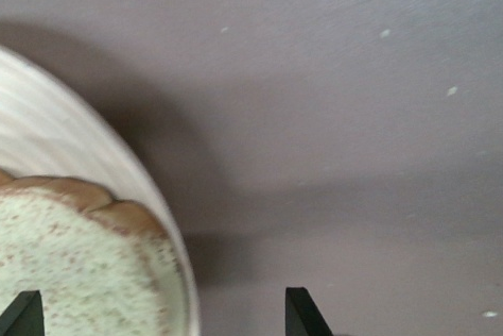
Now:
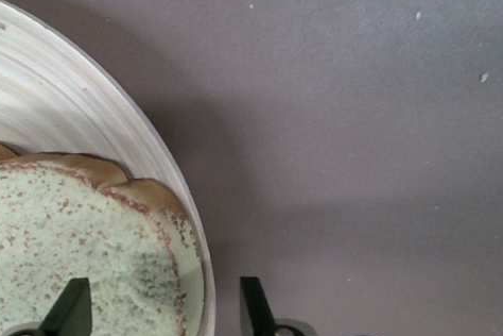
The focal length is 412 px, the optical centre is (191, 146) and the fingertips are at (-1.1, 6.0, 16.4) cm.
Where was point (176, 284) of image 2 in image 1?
[157, 299]
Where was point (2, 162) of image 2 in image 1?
out of view
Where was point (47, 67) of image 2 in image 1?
[32, 100]
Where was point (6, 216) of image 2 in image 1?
[4, 236]
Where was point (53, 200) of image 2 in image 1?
[44, 223]
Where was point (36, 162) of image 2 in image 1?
[27, 188]
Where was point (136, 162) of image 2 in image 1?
[119, 184]
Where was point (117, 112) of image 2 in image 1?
[99, 140]
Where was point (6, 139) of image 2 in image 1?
[2, 164]
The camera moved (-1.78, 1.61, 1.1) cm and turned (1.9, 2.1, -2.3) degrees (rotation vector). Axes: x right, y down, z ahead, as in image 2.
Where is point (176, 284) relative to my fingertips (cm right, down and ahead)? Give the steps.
Same point in image 1: (157, 299)
Lens distortion: small
Without the rotation = (157, 299) rotated by (-1.9, -2.1, 2.3) degrees = (135, 314)
Disparity in x = 135 - 176 = -41 px
Pixels from centre = 135 - 191 = -56 px
Depth = (focal length * move right - pixels from centre * move ahead) / disparity = (412 * (-1.78) - (-56) * 1.1) / (-41) = (-733.36 - (-61.6)) / (-41) = -671.76 / (-41) = 16.4 cm
Right of the camera = (x - centre x) * depth / focal length = (176 - 191) * 16.4 / 412 = -0.6 cm
Down from the camera = (y - centre y) * depth / focal length = (284 - 146) * 16.4 / 412 = 5.5 cm
From the fingertips = (right, down, depth) - fingertips = (-0.6, 5.5, 16.4) - (-1.1, 6.0, 16.4) = (0.5, -0.5, 0.0) cm
Would the fingertips close on that exact spot? yes
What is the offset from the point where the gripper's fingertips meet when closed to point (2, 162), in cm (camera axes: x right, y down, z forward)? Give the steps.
Same point in image 1: out of view, so can't triangulate
Depth: about 18.8 cm
Right of the camera = (x - centre x) * depth / focal length = (2 - 191) * 18.8 / 412 = -8.6 cm
Down from the camera = (y - centre y) * depth / focal length = (162 - 146) * 18.8 / 412 = 0.7 cm
From the fingertips = (right, down, depth) - fingertips = (-8.6, 0.7, 18.8) - (-1.1, 6.0, 16.4) = (-7.5, -5.3, 2.4) cm
Would the fingertips close on that exact spot? no
